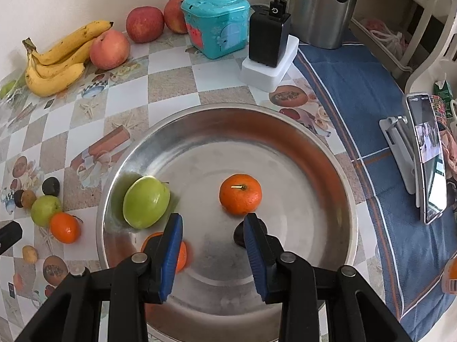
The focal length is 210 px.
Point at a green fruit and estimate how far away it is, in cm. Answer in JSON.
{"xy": [147, 198], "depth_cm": 17.1}
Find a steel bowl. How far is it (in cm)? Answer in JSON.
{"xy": [212, 312], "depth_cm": 15.5}
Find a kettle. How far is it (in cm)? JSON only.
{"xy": [322, 12], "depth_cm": 23.6}
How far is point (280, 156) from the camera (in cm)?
20.4
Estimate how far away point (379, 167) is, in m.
0.192
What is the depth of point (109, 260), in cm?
15.4
